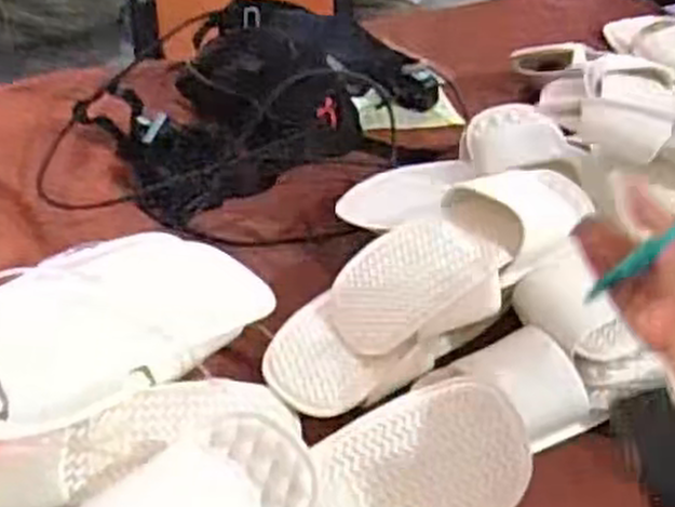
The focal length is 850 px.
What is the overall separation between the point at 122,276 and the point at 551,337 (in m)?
0.316

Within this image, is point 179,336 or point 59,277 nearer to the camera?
point 59,277

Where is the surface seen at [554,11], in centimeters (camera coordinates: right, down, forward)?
(37.9, -42.3, 145.8)

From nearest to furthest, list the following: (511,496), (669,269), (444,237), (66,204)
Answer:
1. (669,269)
2. (511,496)
3. (444,237)
4. (66,204)

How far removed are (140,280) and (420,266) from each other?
211mm

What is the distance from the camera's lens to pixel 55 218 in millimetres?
859

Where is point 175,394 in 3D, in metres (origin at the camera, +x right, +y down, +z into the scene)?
(-0.111, 0.099, 0.621)

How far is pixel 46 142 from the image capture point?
0.965 meters

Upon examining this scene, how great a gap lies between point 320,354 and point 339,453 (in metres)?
0.117

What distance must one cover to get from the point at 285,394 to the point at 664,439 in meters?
0.292

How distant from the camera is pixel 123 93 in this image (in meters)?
0.987

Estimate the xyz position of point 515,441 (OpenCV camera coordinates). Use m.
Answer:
(0.116, 0.122, 0.545)

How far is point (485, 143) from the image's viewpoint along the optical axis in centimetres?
88.3

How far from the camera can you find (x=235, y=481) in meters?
0.508

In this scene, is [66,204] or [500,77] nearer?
[66,204]

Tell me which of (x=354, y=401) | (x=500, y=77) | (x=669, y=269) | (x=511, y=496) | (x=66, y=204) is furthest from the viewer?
(x=500, y=77)

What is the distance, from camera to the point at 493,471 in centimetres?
53.8

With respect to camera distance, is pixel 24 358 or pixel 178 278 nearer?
pixel 24 358

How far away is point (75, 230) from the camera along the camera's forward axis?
847 mm

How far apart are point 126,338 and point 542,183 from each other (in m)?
0.375

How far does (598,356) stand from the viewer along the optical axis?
0.634 metres

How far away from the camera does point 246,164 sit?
3.095 feet

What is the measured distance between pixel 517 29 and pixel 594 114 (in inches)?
27.55
